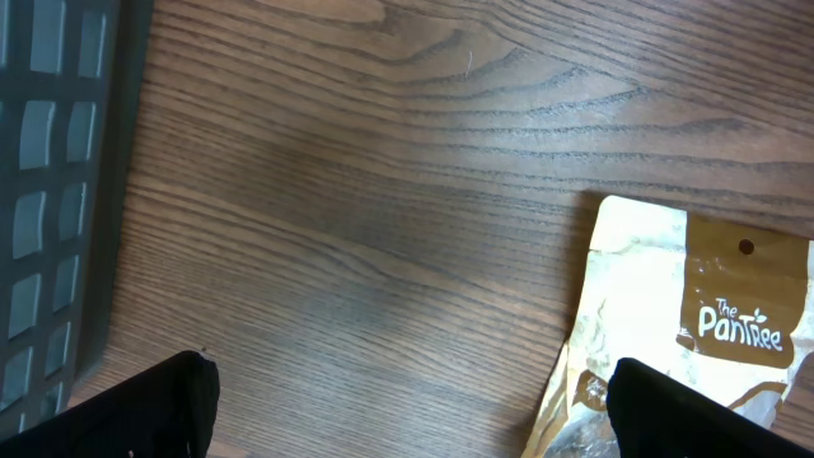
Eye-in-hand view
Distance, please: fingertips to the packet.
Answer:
17 centimetres.
